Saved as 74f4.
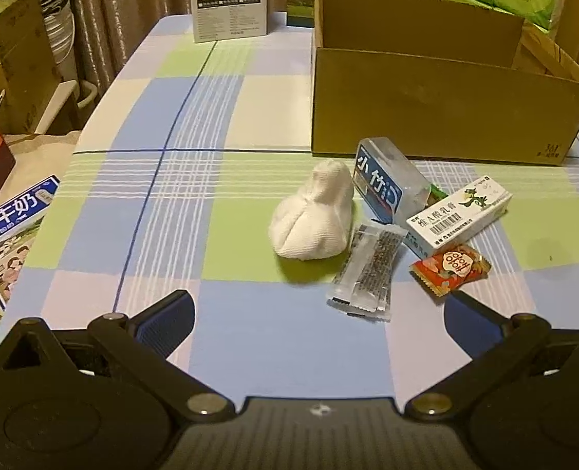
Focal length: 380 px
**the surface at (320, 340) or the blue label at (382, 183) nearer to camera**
The surface at (320, 340)

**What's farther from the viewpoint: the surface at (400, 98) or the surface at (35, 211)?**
The surface at (35, 211)

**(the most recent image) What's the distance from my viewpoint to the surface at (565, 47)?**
69.9 centimeters

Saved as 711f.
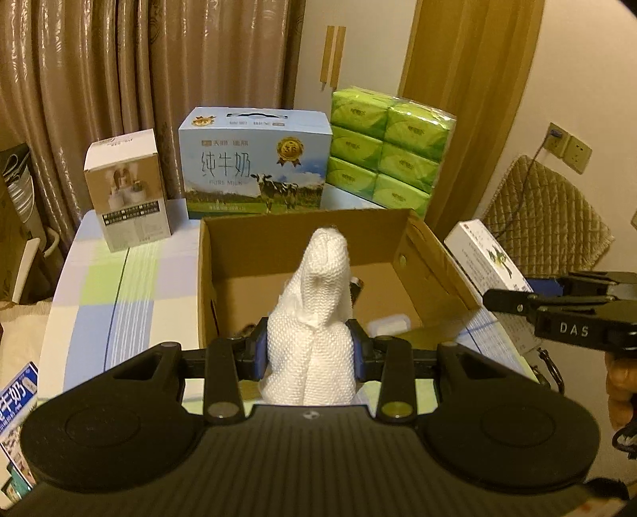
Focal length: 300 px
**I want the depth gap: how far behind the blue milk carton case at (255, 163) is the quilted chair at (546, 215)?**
16.1 centimeters

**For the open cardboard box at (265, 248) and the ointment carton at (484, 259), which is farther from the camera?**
The open cardboard box

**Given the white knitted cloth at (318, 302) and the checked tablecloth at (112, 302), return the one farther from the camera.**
The checked tablecloth

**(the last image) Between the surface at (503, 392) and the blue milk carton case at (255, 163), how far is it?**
50.7 centimeters

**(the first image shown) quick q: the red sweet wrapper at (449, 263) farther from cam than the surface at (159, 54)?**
No

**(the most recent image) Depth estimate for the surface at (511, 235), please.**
78.9 centimeters

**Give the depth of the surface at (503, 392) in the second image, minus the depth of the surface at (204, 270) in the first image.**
-26.0 centimeters

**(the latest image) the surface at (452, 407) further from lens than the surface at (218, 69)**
No

